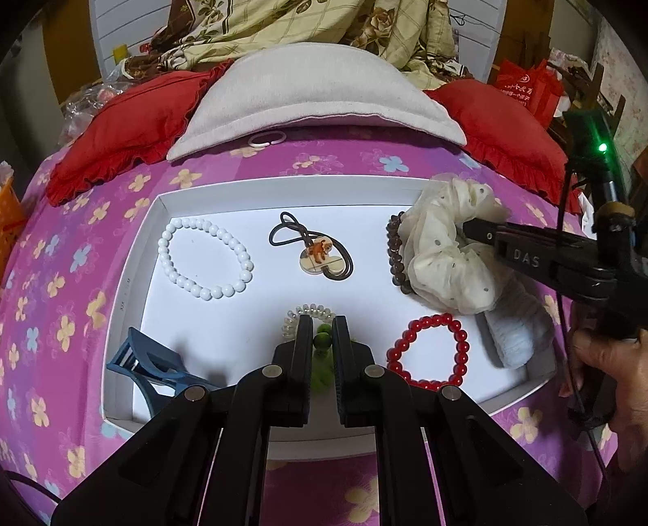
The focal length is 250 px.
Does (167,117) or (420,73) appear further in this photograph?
(420,73)

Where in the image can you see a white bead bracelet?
(204, 259)

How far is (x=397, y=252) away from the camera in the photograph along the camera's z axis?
0.211 metres

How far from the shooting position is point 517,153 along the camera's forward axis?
0.997 feet

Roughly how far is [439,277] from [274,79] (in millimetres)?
309

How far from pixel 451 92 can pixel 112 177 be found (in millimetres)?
646

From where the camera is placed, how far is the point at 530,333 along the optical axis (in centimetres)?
12.8

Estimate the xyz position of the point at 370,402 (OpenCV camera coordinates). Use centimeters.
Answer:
(1.5, 4.5, 7.1)

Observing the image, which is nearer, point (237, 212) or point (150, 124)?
point (237, 212)

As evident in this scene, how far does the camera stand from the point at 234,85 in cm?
26.7

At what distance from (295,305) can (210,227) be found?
0.111 meters

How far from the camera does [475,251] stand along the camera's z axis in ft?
0.529

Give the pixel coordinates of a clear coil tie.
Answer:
(299, 314)

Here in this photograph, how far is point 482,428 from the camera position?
0.050 m

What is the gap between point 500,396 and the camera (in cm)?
13.8

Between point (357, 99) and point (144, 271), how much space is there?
31.4 centimetres

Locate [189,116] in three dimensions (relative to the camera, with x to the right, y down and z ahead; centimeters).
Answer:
(-19.0, -20.9, 27.6)

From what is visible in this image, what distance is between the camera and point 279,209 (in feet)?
0.780

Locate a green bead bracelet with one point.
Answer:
[322,344]

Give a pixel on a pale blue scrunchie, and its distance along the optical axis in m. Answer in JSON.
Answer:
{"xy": [519, 332], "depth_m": 0.134}

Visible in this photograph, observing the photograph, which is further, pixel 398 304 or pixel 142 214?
pixel 142 214

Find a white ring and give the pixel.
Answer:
[265, 139]

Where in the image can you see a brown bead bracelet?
[395,253]
